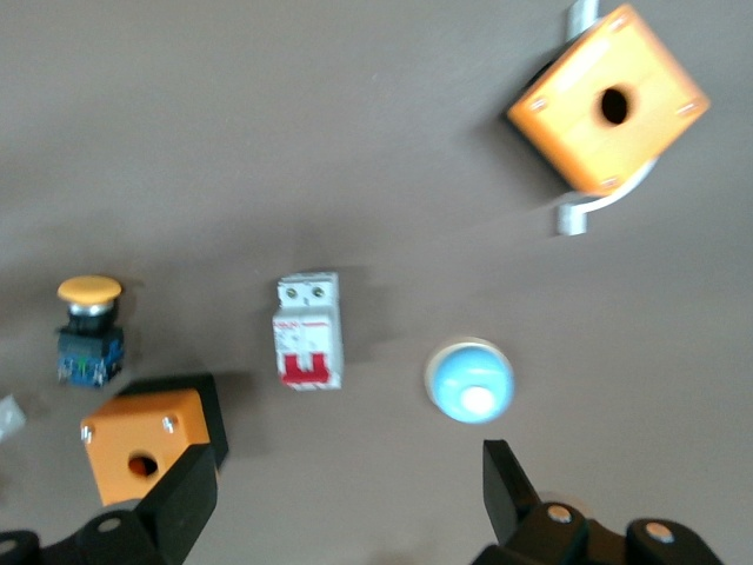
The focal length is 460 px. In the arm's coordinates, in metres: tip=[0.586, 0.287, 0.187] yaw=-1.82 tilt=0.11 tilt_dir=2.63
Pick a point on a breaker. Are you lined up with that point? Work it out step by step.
Breaker: at (307, 318)
Where the gripper would land: (370, 305)
Gap right in the image ~ -0.037 m
Gap up in the image ~ 0.010 m, after correcting for the viewing angle (in raw pixels, the point is below the landing spot)
Image right, in the arm's axes = (cos(yaw), sin(yaw)) = (cos(-1.82), sin(-1.82)) = (-0.247, -0.969)
Image up, in the arm's axes = (-sin(yaw), cos(yaw)) = (0.969, -0.247)
Move = gap right * image right + gap up * image up = -0.037 * (-0.247, -0.969) + 0.010 * (0.969, -0.247) = (0.019, 0.033) m
Goal = tip + move = (0.586, 0.287) + (0.019, 0.033) = (0.605, 0.320) m
Distance to move = sqrt(0.019**2 + 0.033**2) = 0.038 m
Lined up (within 0.02 m)? 0.038 >= 0.02, so no
